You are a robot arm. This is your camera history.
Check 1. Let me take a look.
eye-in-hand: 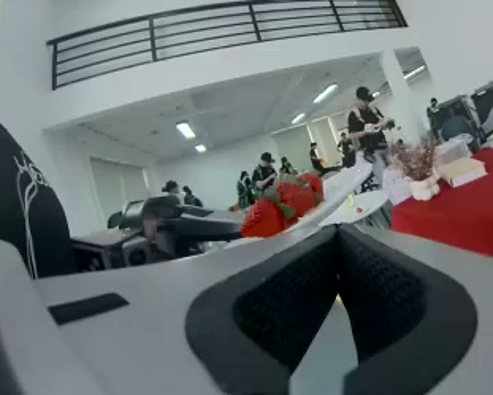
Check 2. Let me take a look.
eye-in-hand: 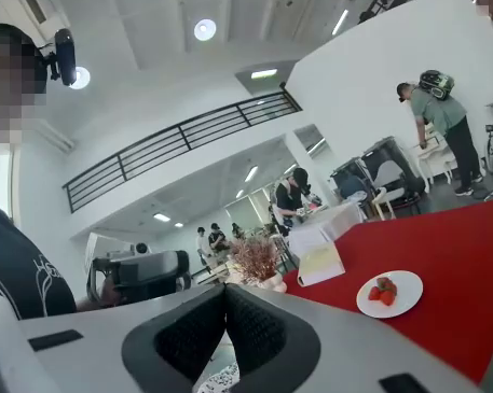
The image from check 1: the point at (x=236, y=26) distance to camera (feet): 9.7
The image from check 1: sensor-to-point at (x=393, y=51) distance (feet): 9.6
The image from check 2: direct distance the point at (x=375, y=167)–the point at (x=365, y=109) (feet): 3.7
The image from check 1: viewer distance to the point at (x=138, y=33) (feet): 9.5
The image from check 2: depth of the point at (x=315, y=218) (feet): 6.3
